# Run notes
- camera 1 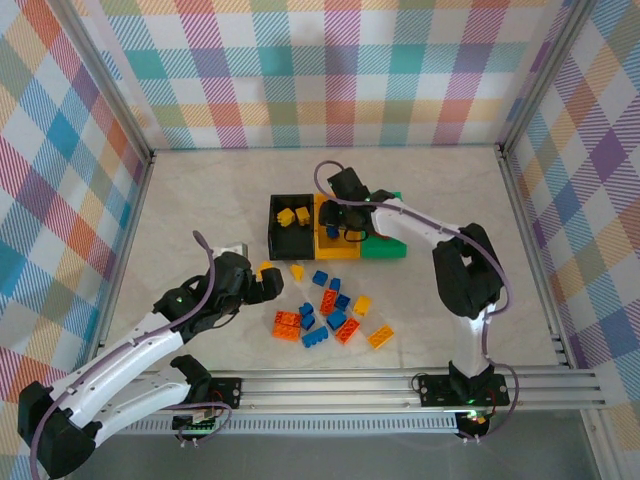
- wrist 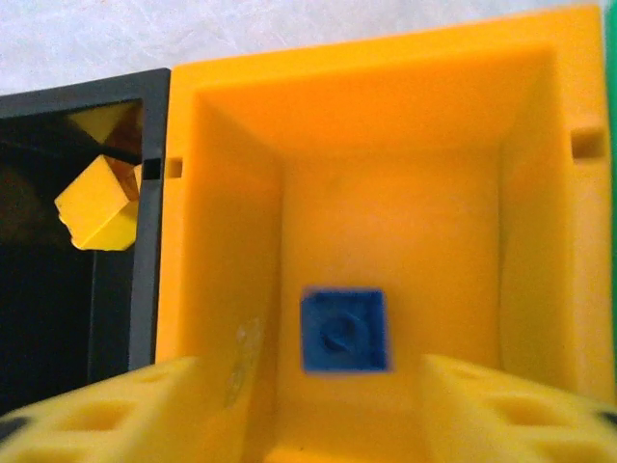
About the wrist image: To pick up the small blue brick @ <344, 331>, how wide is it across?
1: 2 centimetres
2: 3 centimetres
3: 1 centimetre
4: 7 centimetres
2
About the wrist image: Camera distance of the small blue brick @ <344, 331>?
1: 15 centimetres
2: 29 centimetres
1
